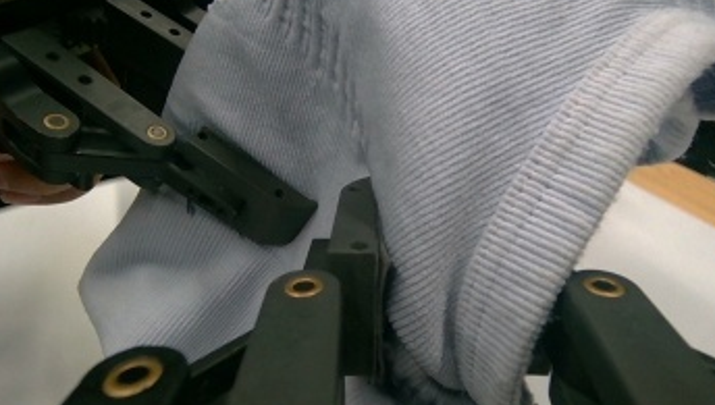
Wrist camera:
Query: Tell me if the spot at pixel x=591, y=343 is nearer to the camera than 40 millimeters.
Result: No
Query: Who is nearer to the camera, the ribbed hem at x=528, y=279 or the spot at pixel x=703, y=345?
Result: The ribbed hem at x=528, y=279
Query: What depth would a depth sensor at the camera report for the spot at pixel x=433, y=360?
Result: Approximately 80 millimeters
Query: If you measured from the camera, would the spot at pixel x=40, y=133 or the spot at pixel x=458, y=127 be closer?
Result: The spot at pixel x=458, y=127
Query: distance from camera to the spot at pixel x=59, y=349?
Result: Approximately 277 millimeters
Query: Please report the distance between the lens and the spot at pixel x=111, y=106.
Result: Approximately 125 millimeters
